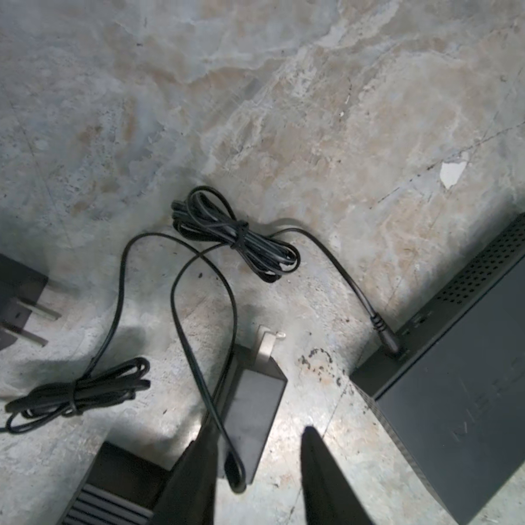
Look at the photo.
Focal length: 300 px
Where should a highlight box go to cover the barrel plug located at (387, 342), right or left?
right
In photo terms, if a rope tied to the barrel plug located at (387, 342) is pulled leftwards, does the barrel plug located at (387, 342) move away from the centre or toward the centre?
toward the centre
